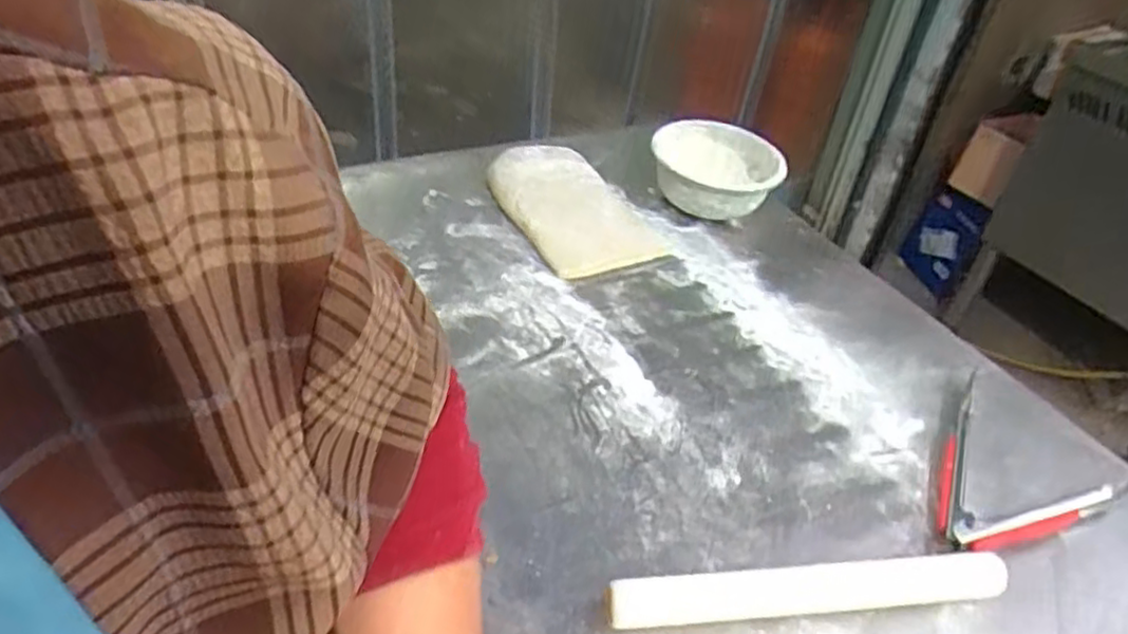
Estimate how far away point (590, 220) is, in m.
0.88
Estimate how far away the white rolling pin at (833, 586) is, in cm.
52.3
